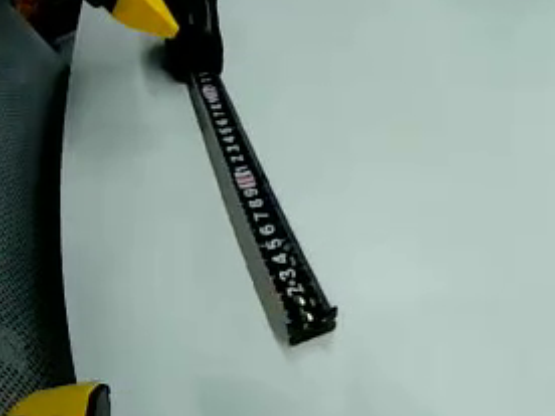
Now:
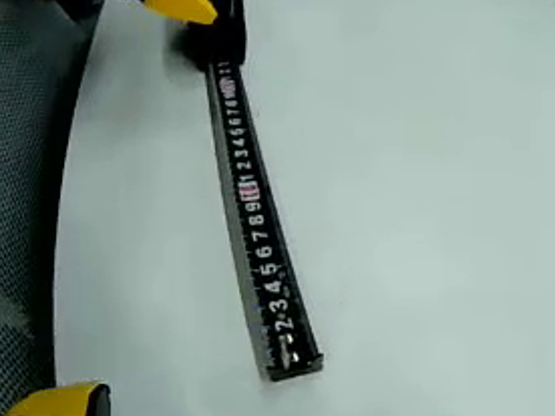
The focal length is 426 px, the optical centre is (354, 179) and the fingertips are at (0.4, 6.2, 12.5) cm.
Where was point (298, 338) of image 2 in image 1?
[310, 299]
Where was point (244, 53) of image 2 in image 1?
[221, 64]
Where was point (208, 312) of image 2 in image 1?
[217, 309]
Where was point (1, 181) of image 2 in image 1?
out of view
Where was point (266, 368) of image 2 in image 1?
[285, 334]
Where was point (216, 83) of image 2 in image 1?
[199, 91]
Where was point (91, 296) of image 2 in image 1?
[97, 305]
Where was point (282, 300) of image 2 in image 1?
[290, 269]
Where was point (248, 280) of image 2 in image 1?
[257, 259]
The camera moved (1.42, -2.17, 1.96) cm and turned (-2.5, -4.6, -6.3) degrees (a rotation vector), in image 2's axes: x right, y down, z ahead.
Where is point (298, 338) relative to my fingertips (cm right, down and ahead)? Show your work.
Same point in image 1: (310, 299)
Lens distortion: small
Without the rotation = (310, 299) rotated by (2.5, 4.6, 6.3) degrees = (333, 275)
Shift in y = 275 - 338 = -63 px
Pixels from centre = 275 - 179 = 96 px
Depth = (focal length * move down - pixels from centre * move ahead) / shift = (426 * (-2.17) - 96 * 1.96) / (-63) = (-924.42 - 188.16) / (-63) = -1112.58 / (-63) = 17.7 cm
Right of the camera ≈ -2.4 cm
Down from the camera ≈ 6.9 cm
From the fingertips = (right, down, depth) - fingertips = (-2.4, 6.9, 17.7) - (0.4, 6.2, 12.5) = (-2.8, 0.7, 5.2) cm
Between the fingers? no
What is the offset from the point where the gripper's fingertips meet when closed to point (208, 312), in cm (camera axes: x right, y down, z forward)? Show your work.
Same point in image 1: (217, 309)
Lens distortion: too large to triangulate
Depth ≈ 19.5 cm
Right of the camera ≈ -7.2 cm
Down from the camera ≈ 6.6 cm
From the fingertips = (right, down, depth) - fingertips = (-7.2, 6.6, 19.5) - (0.4, 6.2, 12.5) = (-7.6, 0.4, 7.0) cm
Between the fingers? no
